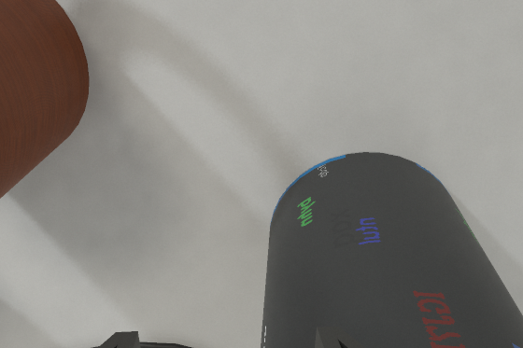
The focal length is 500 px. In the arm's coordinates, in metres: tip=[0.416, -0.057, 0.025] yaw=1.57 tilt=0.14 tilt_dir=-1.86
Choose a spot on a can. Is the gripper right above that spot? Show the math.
Can: pixel (386, 291)
Where the gripper would land: (261, 127)
Gap right in the picture ≈ 0.033 m
Gap up in the picture ≈ -0.007 m
Picture right, in the arm's axes = (cos(yaw), sin(yaw)) = (cos(1.57), sin(1.57)) = (0.001, 1.000)
Picture up, in the arm's axes = (-sin(yaw), cos(yaw)) = (-1.000, 0.001)
Move = gap right × picture right + gap up × picture up = 0.033 × (0.001, 1.000) + (-0.007) × (-1.000, 0.001) = (0.007, 0.033) m
Goal = tip + move = (0.416, -0.057) + (0.007, 0.033) = (0.423, -0.024) m
Distance to move = √(0.007² + 0.033²) = 0.034 m
Lined up (within 0.02 m)? 0.034 ≥ 0.02, so no
